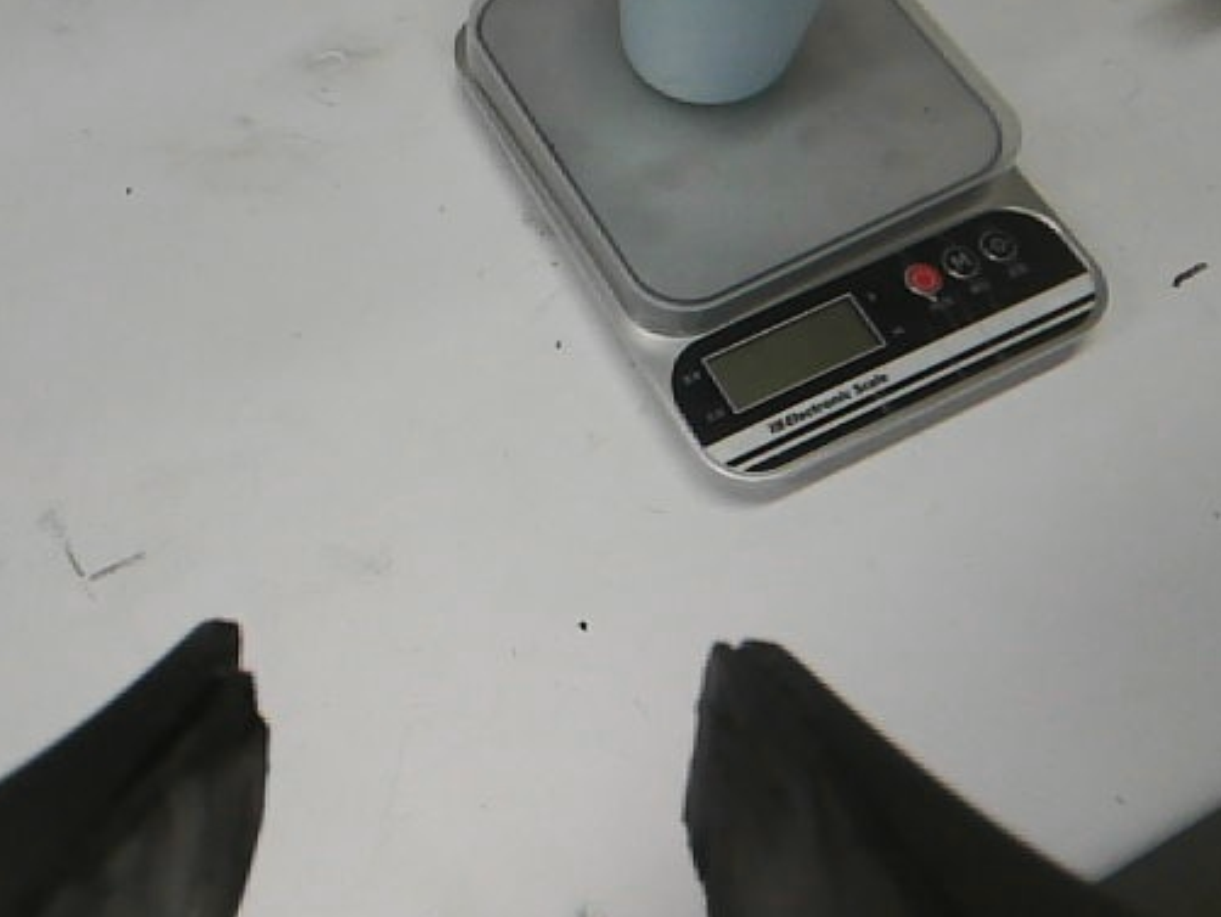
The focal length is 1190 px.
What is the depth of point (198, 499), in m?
0.37
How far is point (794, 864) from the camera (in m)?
0.10
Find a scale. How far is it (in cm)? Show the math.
Pixel: (823, 259)
Edge pixels: (591, 284), (961, 59)
Apparent span = √((961 − 591)² + (284 − 59)²) = 433 px
Physical span ≈ 14.7 cm
Distance = focal length × physical span / apparent span = 1190 × 14.7 / 433 = 40.4 cm
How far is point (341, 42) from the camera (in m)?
0.46
